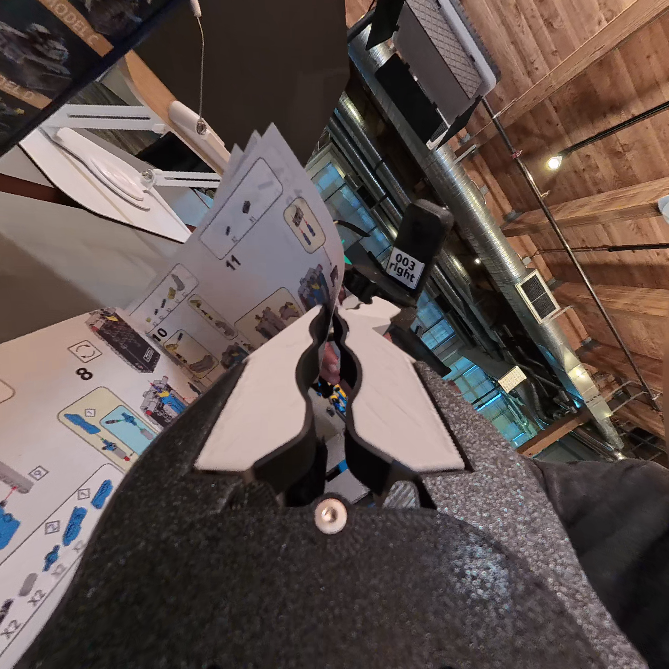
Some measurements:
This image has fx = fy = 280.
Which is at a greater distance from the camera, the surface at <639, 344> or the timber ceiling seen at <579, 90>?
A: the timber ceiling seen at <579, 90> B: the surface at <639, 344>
B
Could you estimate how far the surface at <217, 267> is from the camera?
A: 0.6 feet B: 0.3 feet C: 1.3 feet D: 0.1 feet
A
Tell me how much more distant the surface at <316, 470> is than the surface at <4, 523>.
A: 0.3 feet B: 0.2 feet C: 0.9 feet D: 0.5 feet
D
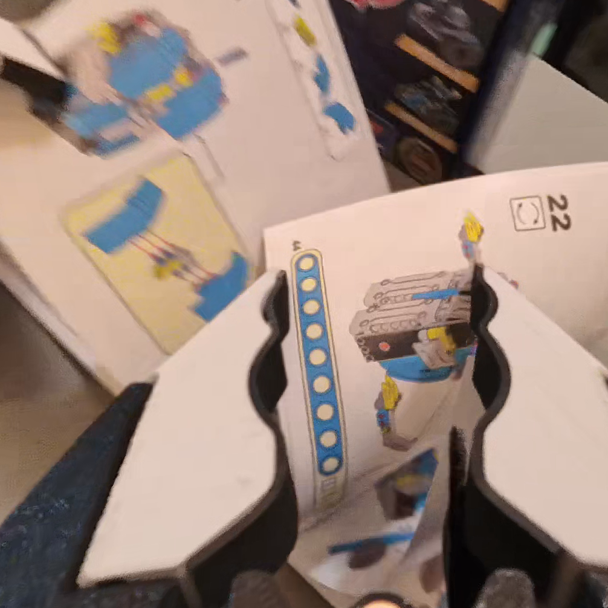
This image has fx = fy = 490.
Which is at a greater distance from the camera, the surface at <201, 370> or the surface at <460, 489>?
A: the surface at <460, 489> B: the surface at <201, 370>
A
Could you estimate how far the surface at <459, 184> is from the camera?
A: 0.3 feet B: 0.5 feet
B
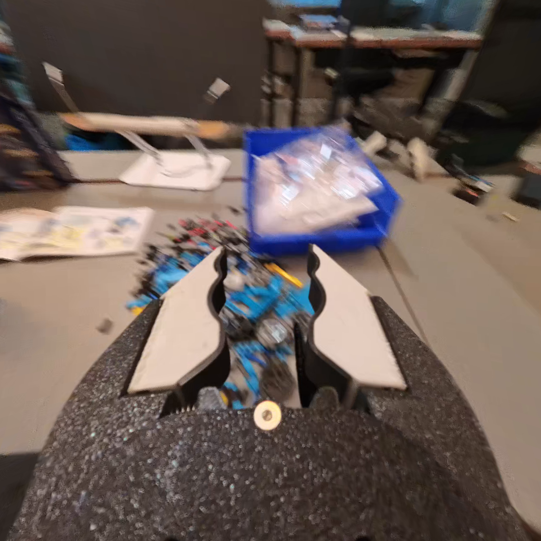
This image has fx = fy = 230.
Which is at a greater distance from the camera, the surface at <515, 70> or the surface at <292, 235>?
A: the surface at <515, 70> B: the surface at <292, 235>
A
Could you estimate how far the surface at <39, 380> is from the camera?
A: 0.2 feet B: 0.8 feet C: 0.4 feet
B
